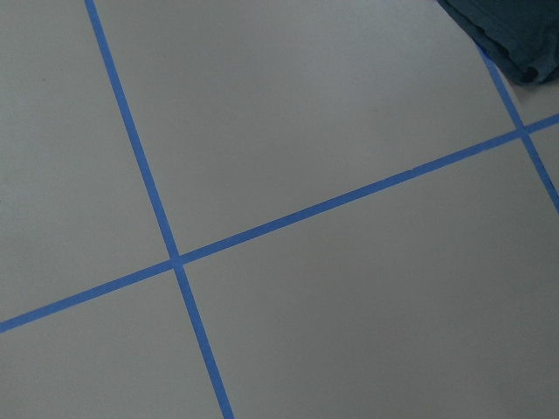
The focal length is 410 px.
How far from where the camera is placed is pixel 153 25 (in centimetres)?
46.1

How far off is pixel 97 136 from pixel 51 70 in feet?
0.312

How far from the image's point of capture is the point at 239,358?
0.410 m

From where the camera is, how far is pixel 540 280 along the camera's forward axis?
425mm

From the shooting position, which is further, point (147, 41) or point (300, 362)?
point (147, 41)

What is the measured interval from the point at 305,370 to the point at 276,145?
0.237 metres

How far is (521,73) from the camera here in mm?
457

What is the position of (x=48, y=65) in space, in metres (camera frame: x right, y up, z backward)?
(-0.259, 0.163, -0.453)

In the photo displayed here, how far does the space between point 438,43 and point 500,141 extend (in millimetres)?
132

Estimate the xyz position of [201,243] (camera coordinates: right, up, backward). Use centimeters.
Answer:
(-8.3, -3.3, -42.6)

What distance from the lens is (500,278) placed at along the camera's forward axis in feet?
1.393

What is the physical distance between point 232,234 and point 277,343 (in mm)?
121

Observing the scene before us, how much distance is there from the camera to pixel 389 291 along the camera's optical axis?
421 millimetres

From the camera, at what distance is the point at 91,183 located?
17.09 inches

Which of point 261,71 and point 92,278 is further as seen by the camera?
point 261,71

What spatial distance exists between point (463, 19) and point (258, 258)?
35.9 centimetres

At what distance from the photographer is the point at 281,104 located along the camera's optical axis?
449 mm

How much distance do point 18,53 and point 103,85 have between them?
0.106 meters

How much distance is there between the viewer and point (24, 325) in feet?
1.354

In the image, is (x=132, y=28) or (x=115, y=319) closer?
(x=115, y=319)

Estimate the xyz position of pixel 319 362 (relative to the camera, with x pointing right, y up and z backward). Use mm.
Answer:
(40, -153, -411)
